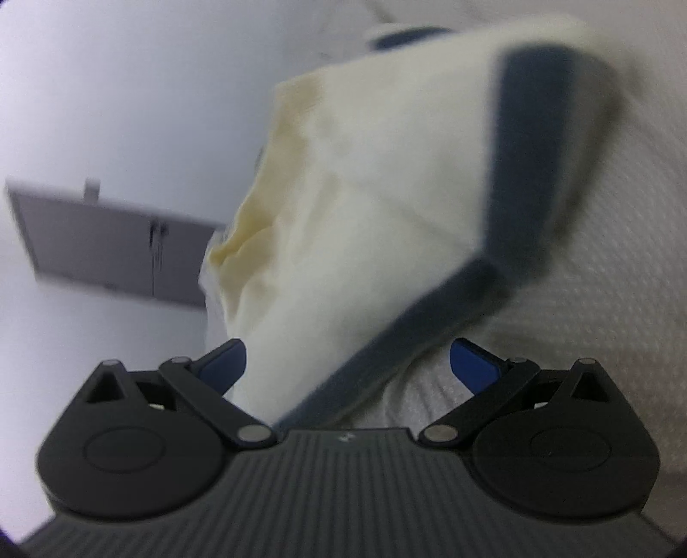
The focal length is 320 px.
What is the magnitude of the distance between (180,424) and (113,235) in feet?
5.774

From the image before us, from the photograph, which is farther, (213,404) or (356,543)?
(213,404)

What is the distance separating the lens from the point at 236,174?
127.0 centimetres

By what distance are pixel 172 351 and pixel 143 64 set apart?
61.52 inches

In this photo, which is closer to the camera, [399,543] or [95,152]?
[399,543]

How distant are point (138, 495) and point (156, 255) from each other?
1.796 m

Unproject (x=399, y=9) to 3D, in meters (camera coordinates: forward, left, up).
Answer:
(0.279, -0.056, 0.315)

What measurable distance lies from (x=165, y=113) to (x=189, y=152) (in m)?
0.206

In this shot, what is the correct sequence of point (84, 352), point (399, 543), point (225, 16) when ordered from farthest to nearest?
point (84, 352), point (225, 16), point (399, 543)

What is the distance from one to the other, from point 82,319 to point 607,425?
2.210 m

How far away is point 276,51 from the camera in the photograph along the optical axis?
2.940ft

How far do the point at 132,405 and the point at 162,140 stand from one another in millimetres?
1344

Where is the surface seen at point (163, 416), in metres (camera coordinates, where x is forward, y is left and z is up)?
(0.056, 0.041, -0.031)

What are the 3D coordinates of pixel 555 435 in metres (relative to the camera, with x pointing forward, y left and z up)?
(0.050, -0.041, -0.033)

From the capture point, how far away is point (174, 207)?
1310mm

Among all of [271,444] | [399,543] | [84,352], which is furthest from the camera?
[84,352]

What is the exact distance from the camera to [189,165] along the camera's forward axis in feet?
3.839

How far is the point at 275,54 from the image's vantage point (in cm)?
90.2

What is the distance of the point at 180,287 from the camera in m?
1.744

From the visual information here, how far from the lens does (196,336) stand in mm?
1822

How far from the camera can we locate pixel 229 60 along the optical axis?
87.6 cm

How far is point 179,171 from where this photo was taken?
1.175 m

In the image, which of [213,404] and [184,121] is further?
[184,121]
